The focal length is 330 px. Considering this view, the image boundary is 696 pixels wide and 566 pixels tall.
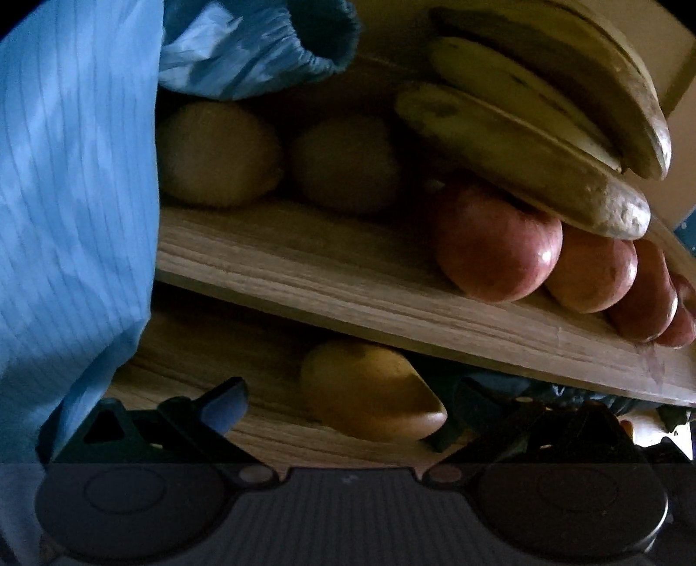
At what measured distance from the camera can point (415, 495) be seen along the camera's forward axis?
0.173ft

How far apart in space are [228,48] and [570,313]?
22.7 cm

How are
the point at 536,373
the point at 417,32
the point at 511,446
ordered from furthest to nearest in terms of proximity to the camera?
1. the point at 536,373
2. the point at 417,32
3. the point at 511,446

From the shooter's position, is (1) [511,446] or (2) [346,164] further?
(2) [346,164]

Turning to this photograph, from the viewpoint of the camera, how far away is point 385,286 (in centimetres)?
14.2

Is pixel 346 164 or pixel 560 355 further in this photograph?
pixel 560 355

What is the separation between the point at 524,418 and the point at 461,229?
7.4cm

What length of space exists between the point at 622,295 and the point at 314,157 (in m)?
0.181

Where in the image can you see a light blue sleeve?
(74, 196)

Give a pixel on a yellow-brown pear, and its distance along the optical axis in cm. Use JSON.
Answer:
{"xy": [369, 392], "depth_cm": 14.1}

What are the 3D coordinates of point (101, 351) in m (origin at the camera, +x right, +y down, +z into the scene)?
(-0.114, 0.024, 0.113)

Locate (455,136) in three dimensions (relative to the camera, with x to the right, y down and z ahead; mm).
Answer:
(38, -60, 103)

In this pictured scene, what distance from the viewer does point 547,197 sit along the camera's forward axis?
0.095 metres

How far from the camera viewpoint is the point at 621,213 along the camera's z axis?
8.9 centimetres

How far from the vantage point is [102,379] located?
0.430 feet

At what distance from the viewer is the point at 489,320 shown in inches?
5.83

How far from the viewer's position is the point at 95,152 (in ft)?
0.213

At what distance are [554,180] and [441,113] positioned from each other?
0.049m

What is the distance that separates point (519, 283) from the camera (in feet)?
0.390
